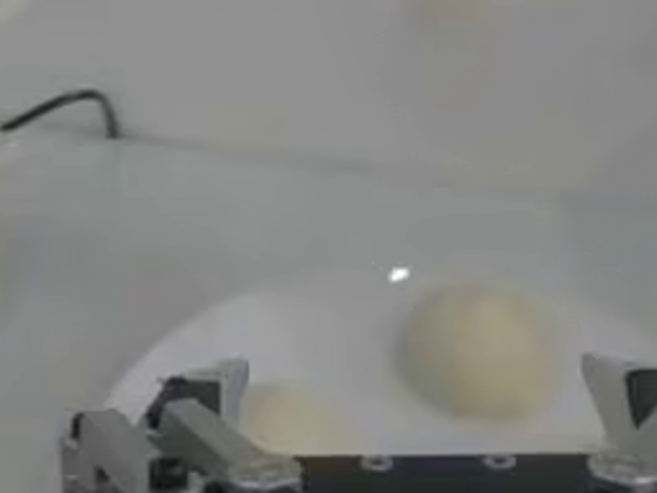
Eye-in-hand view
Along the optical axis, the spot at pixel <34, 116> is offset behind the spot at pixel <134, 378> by 276 mm.
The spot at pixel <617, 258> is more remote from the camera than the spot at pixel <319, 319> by 98 mm.
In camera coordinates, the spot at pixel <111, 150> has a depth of 664 mm.
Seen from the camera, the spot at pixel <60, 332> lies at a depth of 465 mm.
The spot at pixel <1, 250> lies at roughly 533 mm from the camera.
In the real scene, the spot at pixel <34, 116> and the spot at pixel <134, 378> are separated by 349 mm, point to point.
